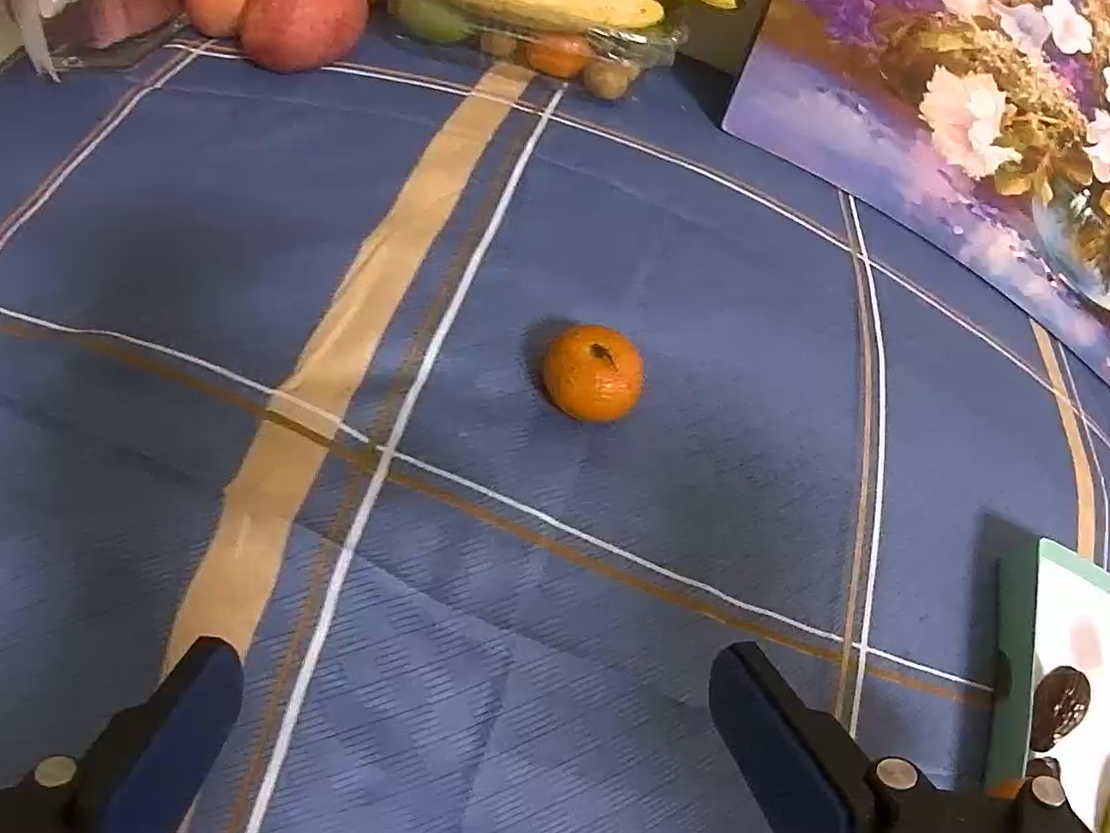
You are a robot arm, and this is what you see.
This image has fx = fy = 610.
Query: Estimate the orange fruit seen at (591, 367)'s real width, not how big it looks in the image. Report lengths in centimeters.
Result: approx. 3.6 centimeters
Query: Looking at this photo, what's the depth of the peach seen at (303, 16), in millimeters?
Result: approx. 261 millimeters
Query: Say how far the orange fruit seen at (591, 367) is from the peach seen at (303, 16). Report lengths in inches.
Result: approx. 10.2 inches
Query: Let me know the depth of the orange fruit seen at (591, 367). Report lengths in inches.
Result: approx. 8.1 inches
